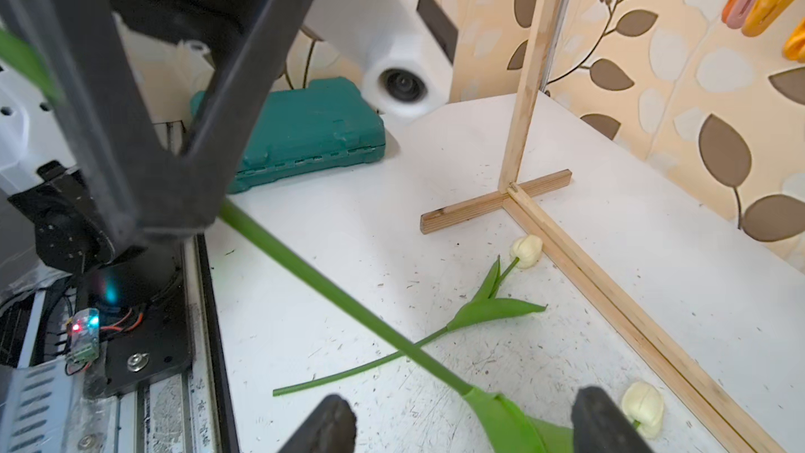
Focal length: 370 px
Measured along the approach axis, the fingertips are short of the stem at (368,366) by 18.7 centimeters.
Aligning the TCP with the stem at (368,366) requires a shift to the left.
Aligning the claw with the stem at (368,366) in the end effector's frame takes 8.5 centimeters left and 19.8 centimeters down.
